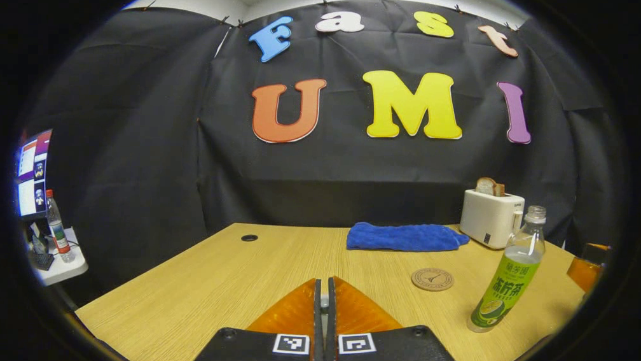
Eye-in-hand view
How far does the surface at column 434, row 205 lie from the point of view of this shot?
Roughly 595 mm
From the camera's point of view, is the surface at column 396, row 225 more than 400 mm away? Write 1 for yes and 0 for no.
1
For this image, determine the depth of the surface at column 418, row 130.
Roughly 600 mm
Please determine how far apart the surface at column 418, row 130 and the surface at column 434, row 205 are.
Roughly 290 mm
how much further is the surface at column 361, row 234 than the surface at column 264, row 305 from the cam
Roughly 283 mm
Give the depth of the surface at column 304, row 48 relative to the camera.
Roughly 728 mm
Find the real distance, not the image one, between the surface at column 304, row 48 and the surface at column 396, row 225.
Roughly 906 mm
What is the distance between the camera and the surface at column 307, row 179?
Roughly 689 mm
